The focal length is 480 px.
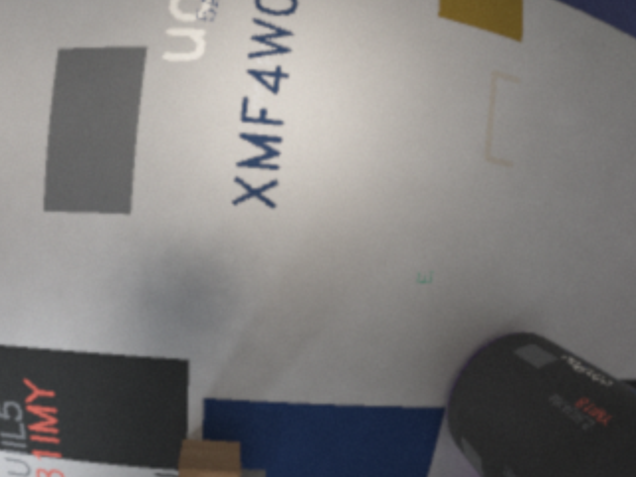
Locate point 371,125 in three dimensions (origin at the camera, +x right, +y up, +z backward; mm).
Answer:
(20, 43, -179)

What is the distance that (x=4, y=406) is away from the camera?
0.540ft

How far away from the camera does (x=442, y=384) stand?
0.643 ft

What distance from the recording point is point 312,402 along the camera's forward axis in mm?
187

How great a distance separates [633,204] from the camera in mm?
204

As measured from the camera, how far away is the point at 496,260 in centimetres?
19.4

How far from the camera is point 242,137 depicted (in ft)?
0.563

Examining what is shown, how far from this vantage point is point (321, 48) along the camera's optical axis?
0.173 m

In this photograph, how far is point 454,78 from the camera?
182 mm

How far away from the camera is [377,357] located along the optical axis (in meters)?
0.189
